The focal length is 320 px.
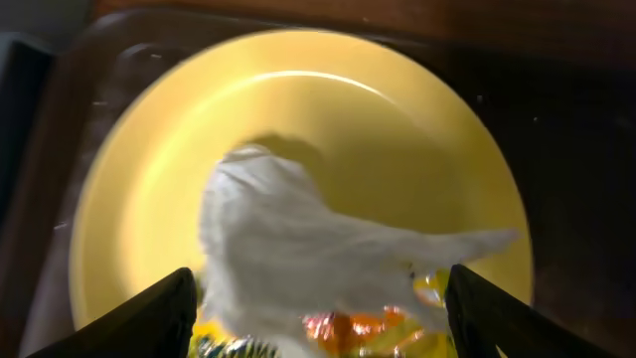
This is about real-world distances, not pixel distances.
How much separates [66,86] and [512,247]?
8.67 inches

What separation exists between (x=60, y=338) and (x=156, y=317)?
0.432 feet

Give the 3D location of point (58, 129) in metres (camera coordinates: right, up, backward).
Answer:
(-0.134, 0.025, -0.166)

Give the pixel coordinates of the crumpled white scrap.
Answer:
(297,248)

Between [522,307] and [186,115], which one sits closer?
[522,307]

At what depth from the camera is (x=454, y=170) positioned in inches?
5.30

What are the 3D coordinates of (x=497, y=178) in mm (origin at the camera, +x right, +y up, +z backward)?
(70, 0, -122)

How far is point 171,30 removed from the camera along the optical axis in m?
0.165

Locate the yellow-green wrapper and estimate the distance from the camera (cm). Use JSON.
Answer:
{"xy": [347, 333], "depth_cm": 12.3}

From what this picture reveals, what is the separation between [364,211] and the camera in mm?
141

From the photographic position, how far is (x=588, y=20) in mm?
140

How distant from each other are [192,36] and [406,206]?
13.5 centimetres

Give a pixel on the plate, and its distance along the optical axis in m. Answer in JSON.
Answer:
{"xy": [149, 179], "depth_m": 0.155}

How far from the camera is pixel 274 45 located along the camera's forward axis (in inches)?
5.39

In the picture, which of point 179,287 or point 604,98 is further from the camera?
point 604,98

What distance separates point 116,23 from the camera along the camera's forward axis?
168 millimetres

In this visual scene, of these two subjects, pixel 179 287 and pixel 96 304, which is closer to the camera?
pixel 179 287

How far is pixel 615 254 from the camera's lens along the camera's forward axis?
129mm

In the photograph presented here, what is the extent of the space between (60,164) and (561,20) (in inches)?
9.88

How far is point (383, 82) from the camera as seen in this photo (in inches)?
5.34
